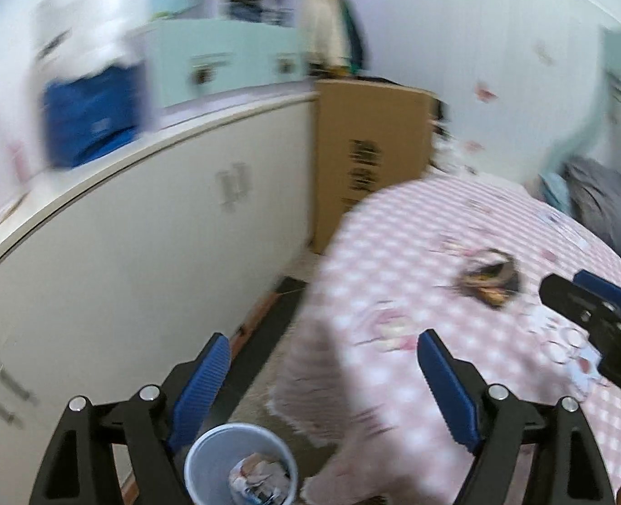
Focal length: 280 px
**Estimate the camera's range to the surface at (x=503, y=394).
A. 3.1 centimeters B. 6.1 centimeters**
B

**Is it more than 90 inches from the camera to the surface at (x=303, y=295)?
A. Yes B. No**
B

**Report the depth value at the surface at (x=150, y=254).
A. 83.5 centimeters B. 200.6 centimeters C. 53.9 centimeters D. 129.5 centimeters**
C

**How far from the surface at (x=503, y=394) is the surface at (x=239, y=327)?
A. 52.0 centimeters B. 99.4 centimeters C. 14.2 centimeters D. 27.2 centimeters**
B

